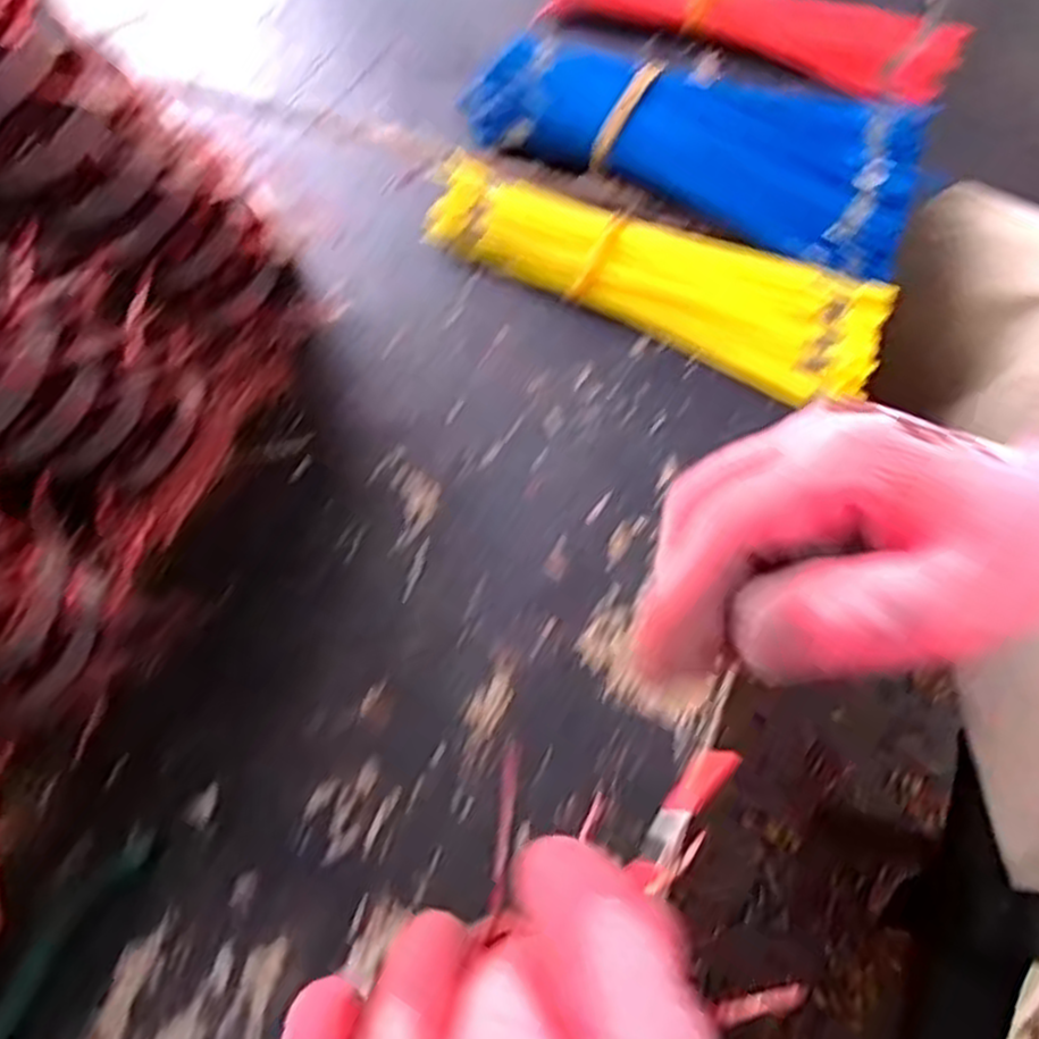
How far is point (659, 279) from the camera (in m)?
0.450
